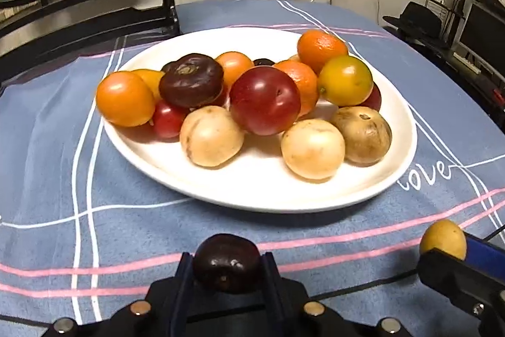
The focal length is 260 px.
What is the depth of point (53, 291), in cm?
11.9
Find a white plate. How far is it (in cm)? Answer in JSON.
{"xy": [257, 181], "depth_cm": 16.0}
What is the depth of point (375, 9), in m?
0.837
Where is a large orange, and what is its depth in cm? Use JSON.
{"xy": [125, 103], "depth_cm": 13.9}
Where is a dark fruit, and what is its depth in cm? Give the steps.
Position in the image: (226, 261)
Edges: (221, 291), (232, 235)
Apparent span = sqrt((232 - 221)^2 + (291 - 235)^2) = 57 px
Physical span ≈ 2.7 cm
Depth = focal length * physical span / apparent span = 260 * 2.7 / 57 = 12.3 cm
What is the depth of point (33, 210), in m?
0.153
